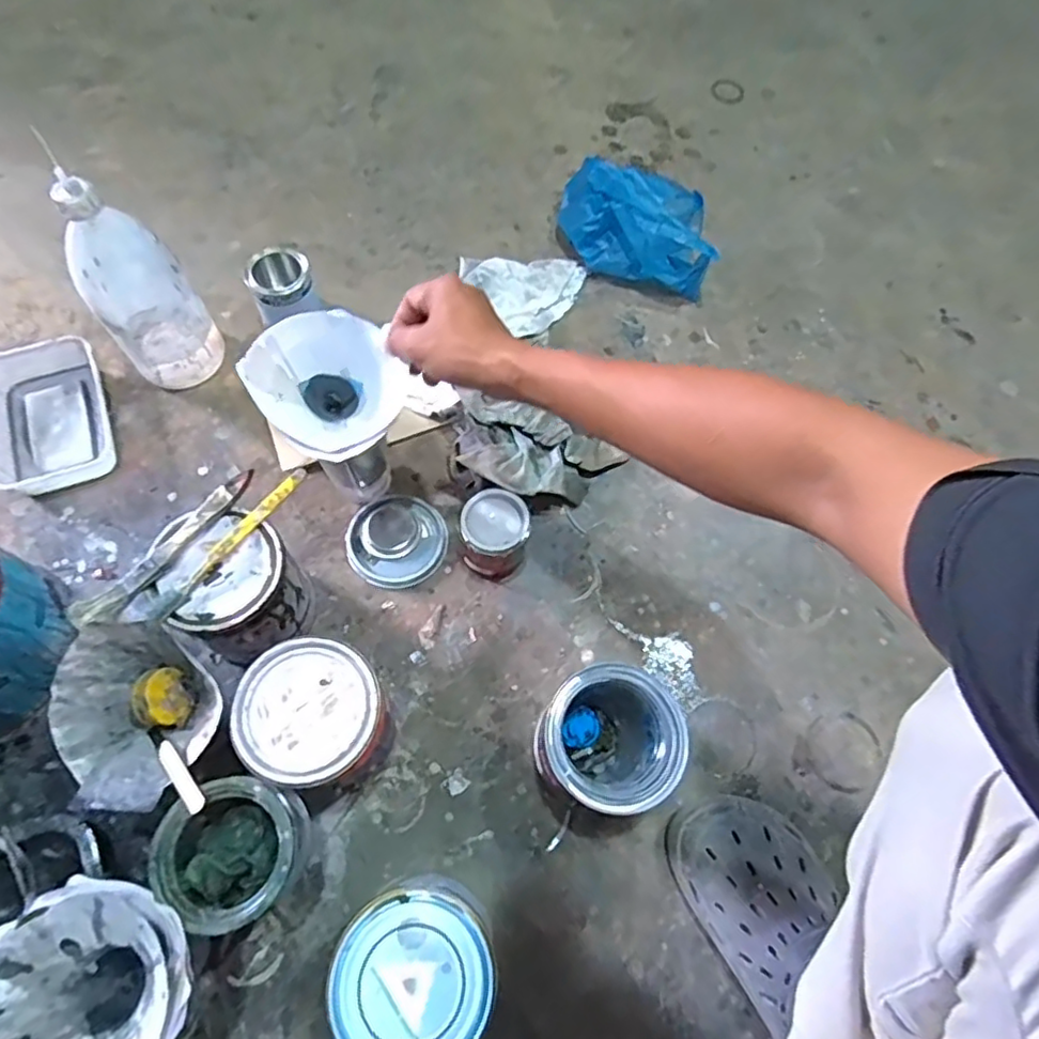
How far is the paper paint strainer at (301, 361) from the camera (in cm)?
55.4
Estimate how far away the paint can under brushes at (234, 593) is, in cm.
58.7
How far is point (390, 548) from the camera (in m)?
0.679
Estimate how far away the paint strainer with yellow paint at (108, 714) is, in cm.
49.3
